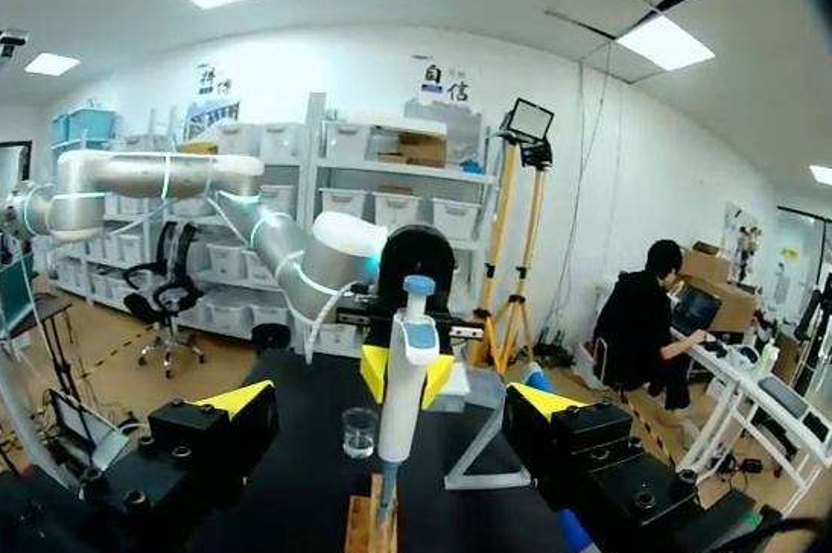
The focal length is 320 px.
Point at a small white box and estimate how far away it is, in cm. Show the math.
Pixel: (336, 199)
Edge pixels: (323, 200), (364, 204)
Size in pixels = sqrt((364 - 323)**2 + (204 - 200)**2) = 41 px
Real size ~ 25.2 cm
Depth = focal length * real size / size in pixels = 320 * 25.2 / 41 = 196.7 cm
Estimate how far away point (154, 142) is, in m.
1.85
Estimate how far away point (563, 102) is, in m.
2.12
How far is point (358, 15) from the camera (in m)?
1.90
